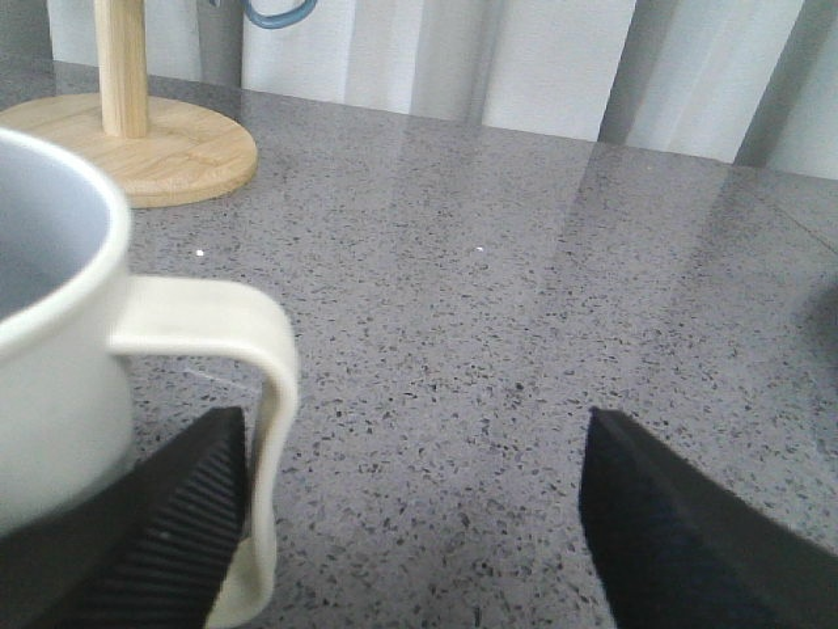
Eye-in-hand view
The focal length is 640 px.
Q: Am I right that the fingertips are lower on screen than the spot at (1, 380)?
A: yes
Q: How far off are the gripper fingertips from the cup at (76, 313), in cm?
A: 6.5
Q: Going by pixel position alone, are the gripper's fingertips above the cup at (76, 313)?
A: no
